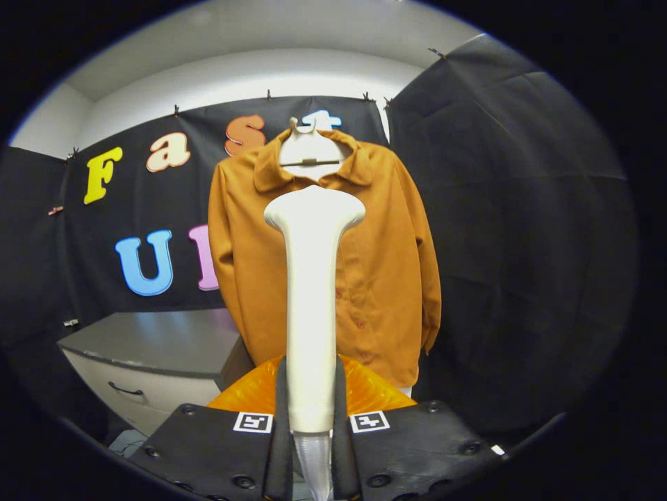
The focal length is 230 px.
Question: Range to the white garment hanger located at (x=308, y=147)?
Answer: 0.43 metres

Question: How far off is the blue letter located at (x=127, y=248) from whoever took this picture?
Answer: 0.81 metres

